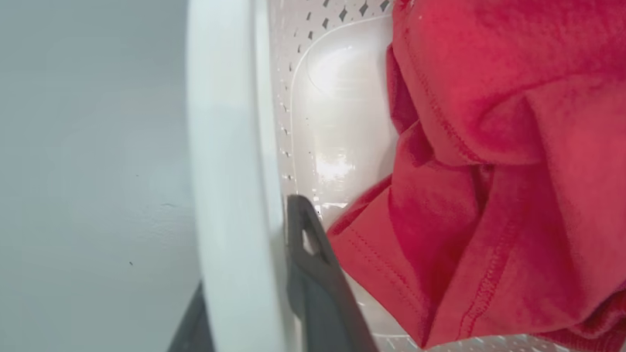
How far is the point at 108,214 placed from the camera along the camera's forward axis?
9.35 inches

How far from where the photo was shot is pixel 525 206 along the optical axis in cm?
17.6

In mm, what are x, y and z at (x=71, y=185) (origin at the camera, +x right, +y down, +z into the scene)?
(-159, 6, 234)

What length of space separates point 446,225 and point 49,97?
0.25m

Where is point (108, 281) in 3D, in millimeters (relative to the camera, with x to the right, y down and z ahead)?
(-137, 71, 237)

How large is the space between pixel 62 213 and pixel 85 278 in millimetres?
47

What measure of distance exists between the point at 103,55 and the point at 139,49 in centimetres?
2.4

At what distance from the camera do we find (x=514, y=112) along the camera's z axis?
173 millimetres

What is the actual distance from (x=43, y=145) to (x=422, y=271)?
243mm

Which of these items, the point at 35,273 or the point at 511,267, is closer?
the point at 511,267

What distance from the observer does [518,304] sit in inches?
6.87

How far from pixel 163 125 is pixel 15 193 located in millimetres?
109

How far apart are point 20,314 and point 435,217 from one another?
270mm

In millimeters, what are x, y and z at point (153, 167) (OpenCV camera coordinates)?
(-105, -6, 241)

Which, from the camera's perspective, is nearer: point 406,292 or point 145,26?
point 406,292

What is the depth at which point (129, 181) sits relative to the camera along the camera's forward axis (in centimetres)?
23.9

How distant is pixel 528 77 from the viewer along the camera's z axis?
0.18 meters

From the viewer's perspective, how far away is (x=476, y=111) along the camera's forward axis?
18.1cm

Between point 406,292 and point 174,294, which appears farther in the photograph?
point 174,294

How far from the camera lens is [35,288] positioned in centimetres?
23.0

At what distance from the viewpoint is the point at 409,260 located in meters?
0.19
